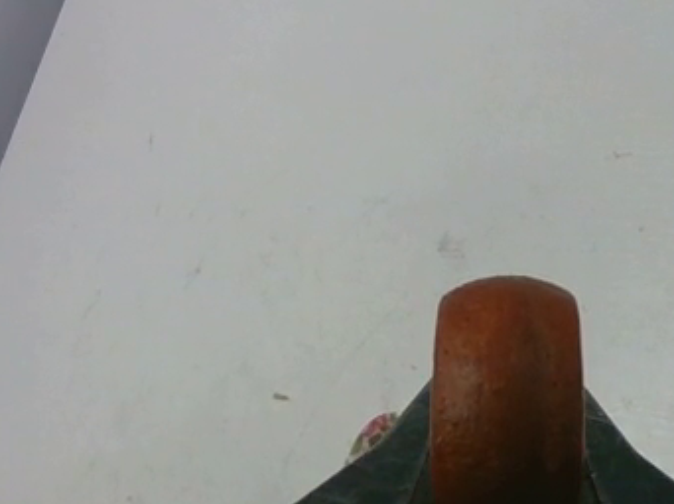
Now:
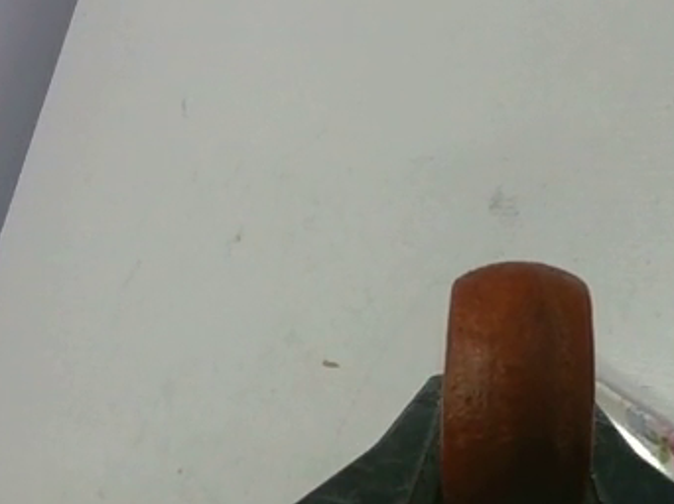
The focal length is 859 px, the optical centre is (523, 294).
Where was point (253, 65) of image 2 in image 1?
[219, 103]
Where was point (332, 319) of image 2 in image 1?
[284, 353]
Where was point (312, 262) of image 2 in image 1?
[267, 297]
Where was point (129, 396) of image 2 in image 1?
[84, 423]
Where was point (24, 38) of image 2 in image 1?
out of view
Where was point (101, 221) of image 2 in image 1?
[65, 249]
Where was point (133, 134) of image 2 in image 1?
[100, 165]
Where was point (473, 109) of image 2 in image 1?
[427, 154]
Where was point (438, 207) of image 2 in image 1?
[389, 247]
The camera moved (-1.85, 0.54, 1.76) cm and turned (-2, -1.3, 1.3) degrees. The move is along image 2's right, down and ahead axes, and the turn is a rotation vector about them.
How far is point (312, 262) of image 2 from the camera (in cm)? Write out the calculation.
Match in image 1: (267, 297)
Lens distortion: small
Without the rotation = (267, 297) rotated by (2, 1.3, -1.3) degrees = (288, 273)
Parallax in x = 288 − 312 = -24 px
Pixels from centre = 288 − 523 = -235 px
Depth = (focal length × move right − pixels from centre × move ahead) ÷ parallax = (859 × (-1.85) − (-235) × 1.76) ÷ (-24) = (-1589.15 − (-413.6)) ÷ (-24) = -1175.55 ÷ (-24) = 49.0 cm
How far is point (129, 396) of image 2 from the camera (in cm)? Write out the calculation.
Match in image 1: (84, 423)
Lens distortion: small
Without the rotation = (84, 423) rotated by (2, 1.3, -1.3) degrees = (113, 401)
Parallax in x = 113 − 129 = -16 px
Pixels from centre = 113 − 523 = -410 px
Depth = (focal length × move right − pixels from centre × move ahead) ÷ parallax = (859 × (-1.85) − (-410) × 1.76) ÷ (-16) = (-1589.15 − (-721.6)) ÷ (-16) = -867.55 ÷ (-16) = 54.2 cm
